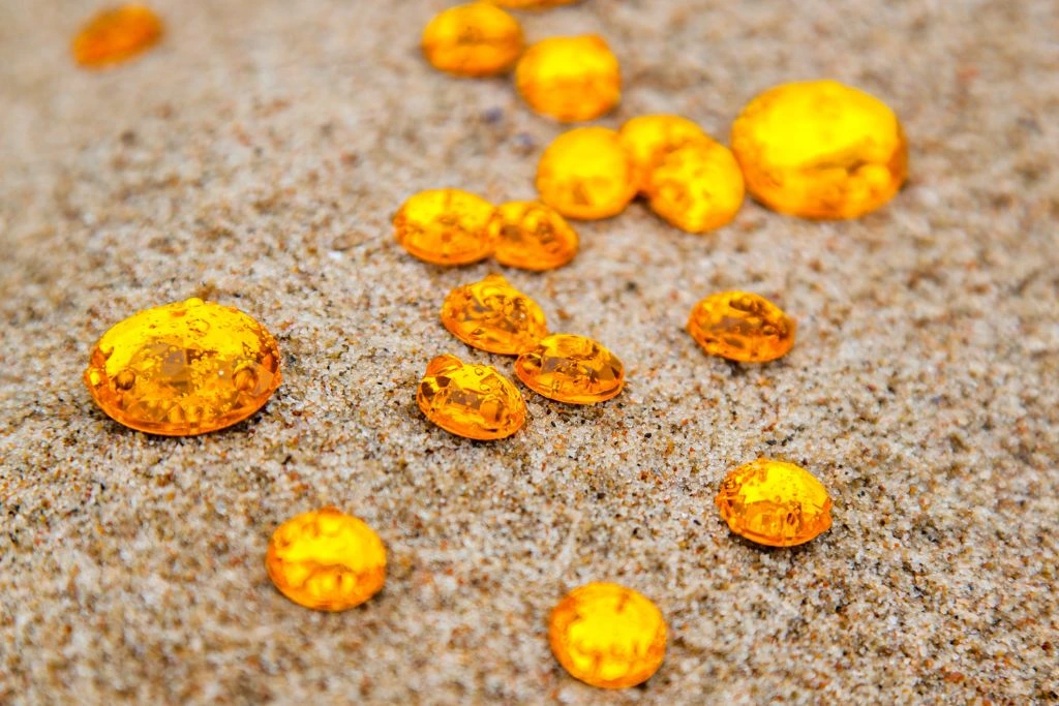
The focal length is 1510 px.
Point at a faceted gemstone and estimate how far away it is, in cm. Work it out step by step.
Position in the image: (184, 368)
Endpoints: (85, 377), (277, 360)
Apparent size = sqrt((277 - 85)^2 + (377 - 360)^2) = 193 px
Actual size ≈ 2.0 cm
Depth = focal length * actual size / apparent size = 1510 * 2.0 / 193 = 15.6 cm
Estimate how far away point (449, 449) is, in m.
0.159
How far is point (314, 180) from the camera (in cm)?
19.4
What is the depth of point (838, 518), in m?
0.161
